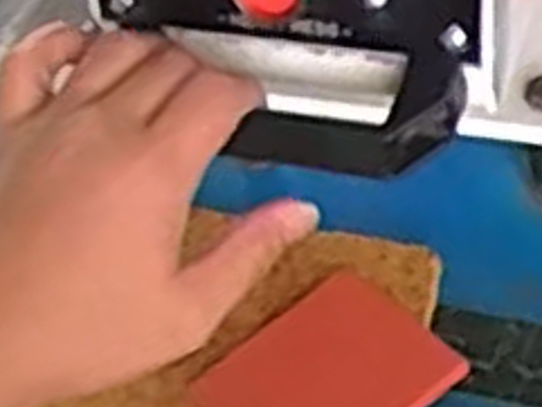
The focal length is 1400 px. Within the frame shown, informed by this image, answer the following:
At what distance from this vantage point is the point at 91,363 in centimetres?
46.1

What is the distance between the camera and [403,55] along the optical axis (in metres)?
0.514

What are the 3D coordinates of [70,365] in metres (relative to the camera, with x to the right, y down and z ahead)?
(-0.065, 0.053, 0.460)

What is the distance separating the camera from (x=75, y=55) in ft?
1.677

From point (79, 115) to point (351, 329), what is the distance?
198 millimetres

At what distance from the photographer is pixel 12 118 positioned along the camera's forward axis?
1.621ft

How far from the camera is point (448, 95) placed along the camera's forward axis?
1.635 ft

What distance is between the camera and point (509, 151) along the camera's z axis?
67.0cm

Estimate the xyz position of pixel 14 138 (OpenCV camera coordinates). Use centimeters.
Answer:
(-8.8, -2.2, 48.7)

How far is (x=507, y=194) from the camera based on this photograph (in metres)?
0.674

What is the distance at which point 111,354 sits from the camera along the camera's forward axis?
0.461m

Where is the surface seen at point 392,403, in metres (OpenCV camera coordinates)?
(0.052, 0.085, 0.595)

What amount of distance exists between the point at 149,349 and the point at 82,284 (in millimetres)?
34

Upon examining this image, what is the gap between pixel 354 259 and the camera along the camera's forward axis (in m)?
0.663
